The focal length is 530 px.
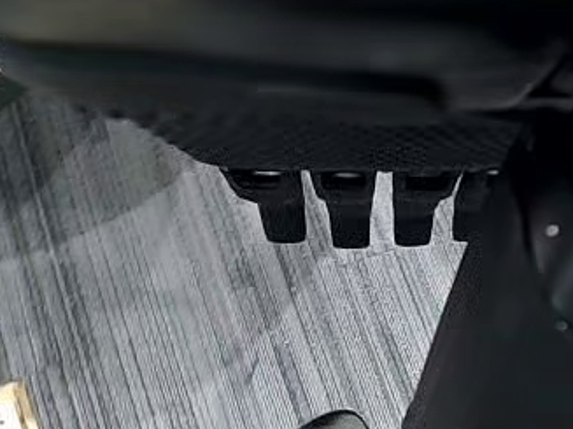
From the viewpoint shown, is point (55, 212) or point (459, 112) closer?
point (459, 112)

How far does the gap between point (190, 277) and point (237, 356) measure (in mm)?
111

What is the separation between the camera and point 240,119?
73 mm

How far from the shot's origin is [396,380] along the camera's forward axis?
1.939ft

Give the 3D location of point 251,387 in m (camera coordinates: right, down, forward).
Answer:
(-0.042, 0.198, 0.606)

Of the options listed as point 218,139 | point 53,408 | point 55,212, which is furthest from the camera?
point 55,212

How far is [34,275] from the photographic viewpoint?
681mm

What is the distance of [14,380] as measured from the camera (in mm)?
638

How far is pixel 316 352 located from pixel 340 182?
517mm

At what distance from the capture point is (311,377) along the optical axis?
604 mm

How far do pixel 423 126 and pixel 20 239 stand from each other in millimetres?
709

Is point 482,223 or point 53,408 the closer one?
point 482,223

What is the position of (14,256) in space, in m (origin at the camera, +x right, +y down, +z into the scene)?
(-0.307, 0.055, 0.692)

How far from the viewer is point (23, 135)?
0.748m

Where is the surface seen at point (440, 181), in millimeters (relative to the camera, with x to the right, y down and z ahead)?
(34, -8, 117)

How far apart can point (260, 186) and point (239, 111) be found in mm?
58

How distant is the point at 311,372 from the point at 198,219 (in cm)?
23.3

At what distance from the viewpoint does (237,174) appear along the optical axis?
0.384 feet

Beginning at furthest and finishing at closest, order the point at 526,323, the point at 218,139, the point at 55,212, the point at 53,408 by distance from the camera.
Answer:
the point at 55,212
the point at 53,408
the point at 218,139
the point at 526,323

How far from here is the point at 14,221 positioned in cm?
70.8

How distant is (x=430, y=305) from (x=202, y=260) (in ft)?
0.920

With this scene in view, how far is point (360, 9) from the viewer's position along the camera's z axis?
0.049m

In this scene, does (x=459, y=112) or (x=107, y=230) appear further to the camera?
(x=107, y=230)
